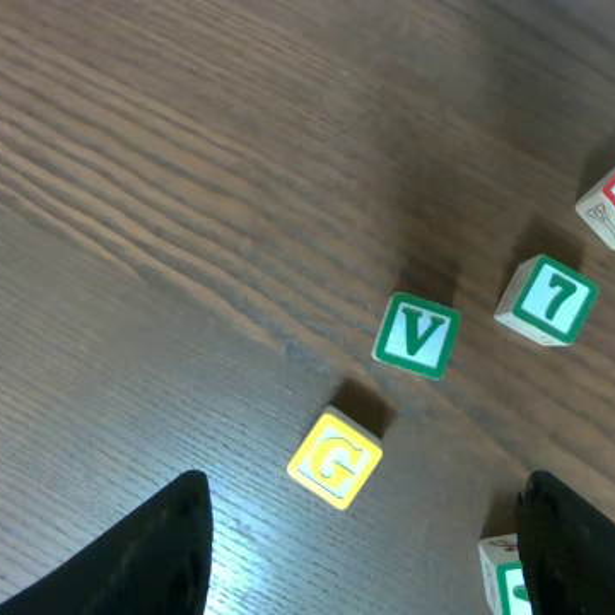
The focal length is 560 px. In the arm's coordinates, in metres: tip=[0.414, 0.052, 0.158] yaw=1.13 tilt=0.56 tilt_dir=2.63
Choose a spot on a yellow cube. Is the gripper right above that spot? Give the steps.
Yellow cube: pixel (340, 453)
Spot straight below the gripper: (343, 422)
Offset right in the picture ≈ -0.001 m
Offset up in the picture ≈ -0.013 m
Picture right, in the arm's axes = (cos(yaw), sin(yaw)) = (cos(1.13), sin(1.13)) = (0.427, 0.904)
Picture up, in the arm's axes = (-sin(yaw), cos(yaw)) = (-0.904, 0.427)
Move = offset right × picture right + offset up × picture up = -0.001 × (0.427, 0.904) + (-0.013) × (-0.904, 0.427) = (0.011, -0.006) m
Target = tip + move = (0.414, 0.052) + (0.011, -0.006) = (0.425, 0.046) m
Distance to move = √(0.011² + (-0.006)²) = 0.013 m
Lined up (within 0.02 m)? 0.013 < 0.02, so yes
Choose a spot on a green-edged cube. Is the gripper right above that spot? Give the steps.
Green-edged cube: pixel (419, 327)
Spot straight below the gripper: (343, 422)
Offset right in the picture ≈ 0.031 m
Offset up in the picture ≈ 0.040 m
Picture right, in the arm's axes = (cos(yaw), sin(yaw)) = (cos(1.13), sin(1.13)) = (0.427, 0.904)
Picture up, in the arm's axes = (-sin(yaw), cos(yaw)) = (-0.904, 0.427)
Move = offset right × picture right + offset up × picture up = 0.031 × (0.427, 0.904) + 0.040 × (-0.904, 0.427) = (-0.023, 0.045) m
Target = tip + move = (0.414, 0.052) + (-0.023, 0.045) = (0.391, 0.097) m
Distance to move = √((-0.023)² + 0.045²) = 0.051 m
Lined up (within 0.02 m)? 0.051 ≥ 0.02, so no
